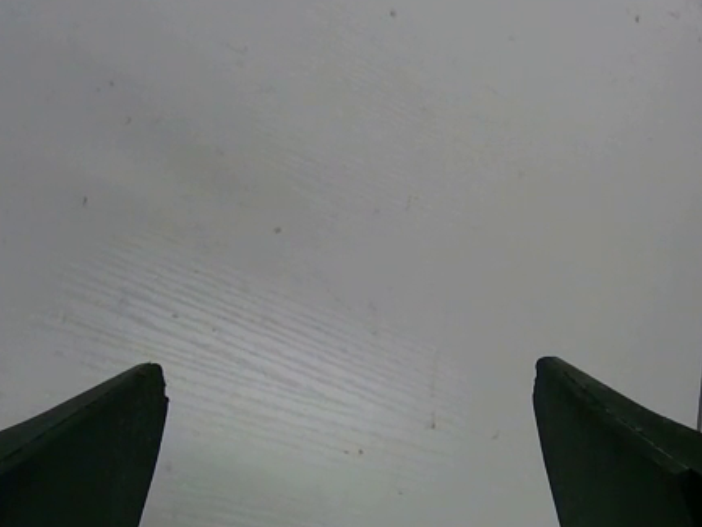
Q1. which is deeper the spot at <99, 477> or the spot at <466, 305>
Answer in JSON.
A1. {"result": "spot at <466, 305>"}

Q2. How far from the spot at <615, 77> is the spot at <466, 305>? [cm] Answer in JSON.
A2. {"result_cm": 21.2}

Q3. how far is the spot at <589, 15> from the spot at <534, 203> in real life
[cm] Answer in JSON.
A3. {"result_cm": 15.9}

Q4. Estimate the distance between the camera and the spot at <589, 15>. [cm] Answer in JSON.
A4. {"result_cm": 44.0}

